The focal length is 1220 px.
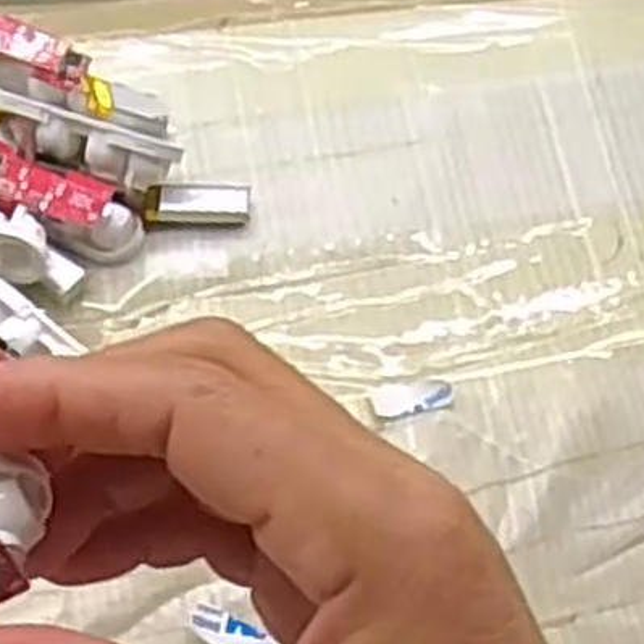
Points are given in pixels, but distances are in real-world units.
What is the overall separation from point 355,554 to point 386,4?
0.294 metres

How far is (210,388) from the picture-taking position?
201 mm

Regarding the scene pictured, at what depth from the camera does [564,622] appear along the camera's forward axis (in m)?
0.353

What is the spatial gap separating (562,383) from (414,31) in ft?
0.460

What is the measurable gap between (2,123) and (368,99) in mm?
125

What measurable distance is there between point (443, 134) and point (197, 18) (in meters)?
0.097

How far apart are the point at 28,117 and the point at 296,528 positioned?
0.775 feet

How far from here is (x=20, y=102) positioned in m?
0.392

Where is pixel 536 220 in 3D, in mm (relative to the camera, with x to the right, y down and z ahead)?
(71, -34, 411)

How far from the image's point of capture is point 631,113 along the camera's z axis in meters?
0.432

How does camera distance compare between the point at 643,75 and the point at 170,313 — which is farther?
the point at 643,75

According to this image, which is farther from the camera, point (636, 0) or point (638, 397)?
point (636, 0)

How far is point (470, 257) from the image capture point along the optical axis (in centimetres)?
40.3

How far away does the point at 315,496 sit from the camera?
0.636 feet

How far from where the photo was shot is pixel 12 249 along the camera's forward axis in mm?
369

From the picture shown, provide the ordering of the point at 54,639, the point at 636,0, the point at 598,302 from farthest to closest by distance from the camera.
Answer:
the point at 636,0 → the point at 598,302 → the point at 54,639

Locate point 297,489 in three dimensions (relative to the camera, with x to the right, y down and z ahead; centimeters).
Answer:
(-0.4, 2.7, 19.4)

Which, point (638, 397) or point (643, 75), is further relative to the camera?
point (643, 75)

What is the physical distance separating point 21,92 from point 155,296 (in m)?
0.084

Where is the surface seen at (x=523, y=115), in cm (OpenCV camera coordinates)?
(7.0, -7.1, 42.8)

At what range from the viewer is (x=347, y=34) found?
0.436m

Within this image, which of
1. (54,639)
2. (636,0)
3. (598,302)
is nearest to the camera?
(54,639)

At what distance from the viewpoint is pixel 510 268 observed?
40.2 cm
